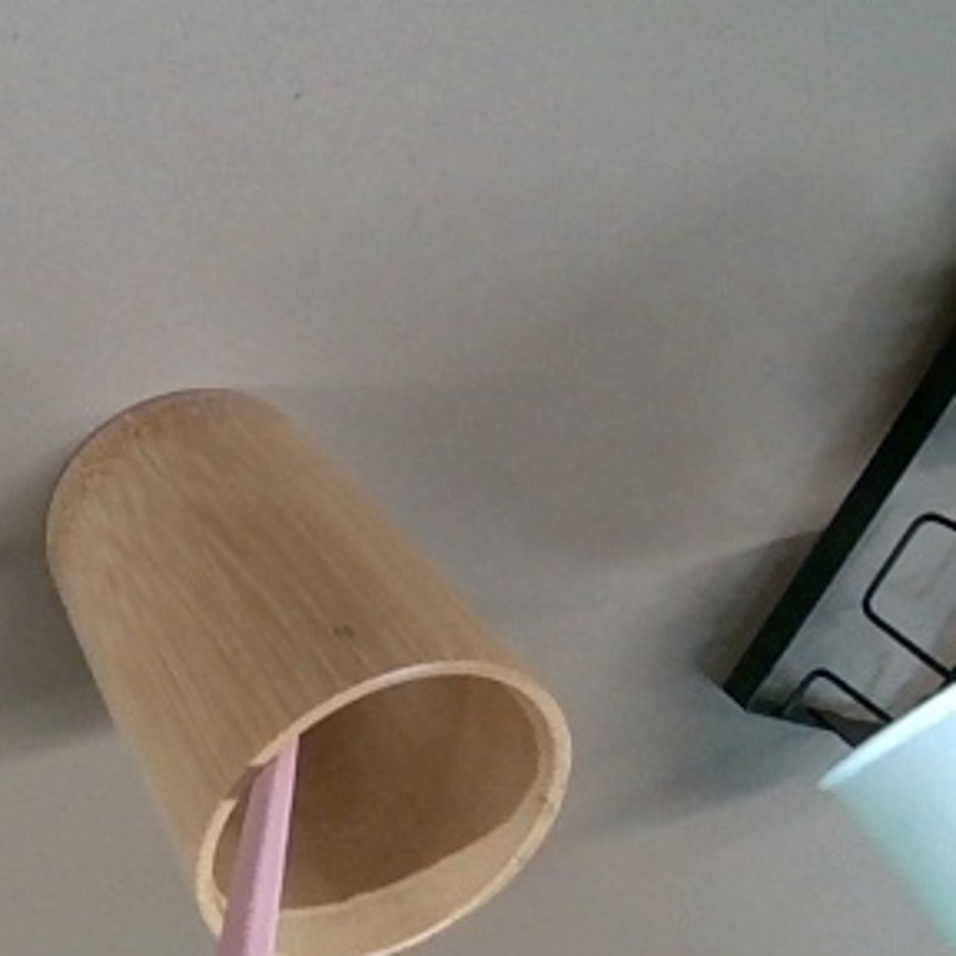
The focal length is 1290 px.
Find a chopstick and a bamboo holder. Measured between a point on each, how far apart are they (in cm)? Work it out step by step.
Chopstick: at (257, 877), depth ≈ 19.5 cm
Bamboo holder: at (297, 678), depth ≈ 23.6 cm
Gap across the image ≈ 2.7 cm
Depth gap = 23.6 - 19.5 = 4.1 cm
Straight-line distance = sqrt(gap across the image^2 + depth gap^2) = sqrt(2.7^2 + 4.1^2) = 4.9 cm
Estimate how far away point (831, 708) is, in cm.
50.5
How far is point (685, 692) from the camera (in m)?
0.479
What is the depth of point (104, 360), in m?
0.317
